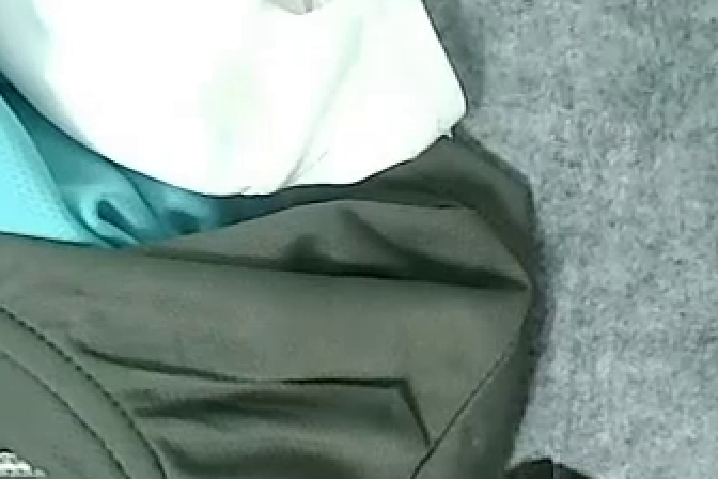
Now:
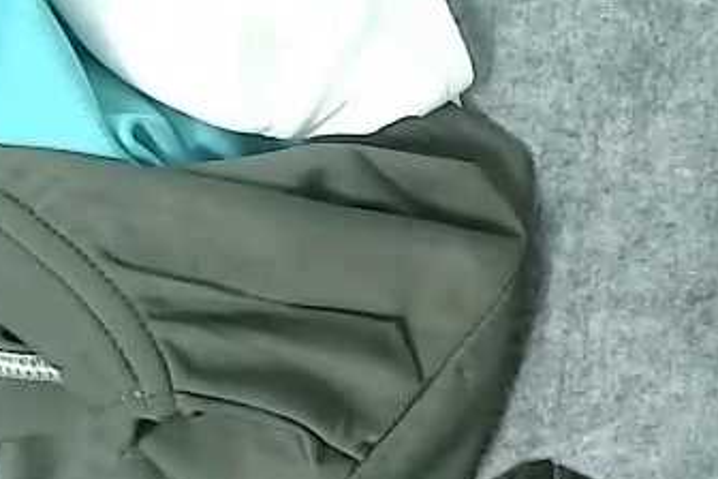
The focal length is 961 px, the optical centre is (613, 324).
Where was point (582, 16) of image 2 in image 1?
[581, 33]
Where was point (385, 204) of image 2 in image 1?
[378, 266]
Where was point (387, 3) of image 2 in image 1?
[367, 37]
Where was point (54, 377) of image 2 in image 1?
[37, 474]
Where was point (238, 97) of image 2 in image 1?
[208, 160]
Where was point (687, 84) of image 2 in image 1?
[697, 110]
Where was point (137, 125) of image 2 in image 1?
[102, 202]
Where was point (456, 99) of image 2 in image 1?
[447, 132]
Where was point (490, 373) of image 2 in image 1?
[497, 427]
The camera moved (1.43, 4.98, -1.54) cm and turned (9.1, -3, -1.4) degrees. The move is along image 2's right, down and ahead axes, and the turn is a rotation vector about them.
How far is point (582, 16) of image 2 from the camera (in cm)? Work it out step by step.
In image 1: (581, 33)
Lens distortion: small
Corrected for the turn = (581, 33) rotated by (-9.1, 3, 1.4) degrees = (637, 193)
Shift in y = 193 - 16 = 177 px
Pixels from centre = 193 - 324 = -131 px
Depth = (focal length · move down - pixels from centre · move ahead) / shift = (961 · 4.98 - (-131) · (-1.54)) / 177 = (4785.78 - 201.74) / 177 = 4584.04 / 177 = 25.9 cm
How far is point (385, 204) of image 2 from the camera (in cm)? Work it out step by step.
In image 1: (378, 266)
Lens distortion: small
Corrected for the turn = (378, 266) rotated by (-9.1, 3, 1.4) degrees = (430, 414)
Shift in y = 414 - 204 = 210 px
Pixels from centre = 414 - 324 = 90 px
Depth = (focal length · move down - pixels from centre · move ahead) / shift = (961 · 4.98 - 90 · (-1.54)) / 210 = (4785.78 - (-138.6)) / 210 = 4924.38 / 210 = 23.4 cm
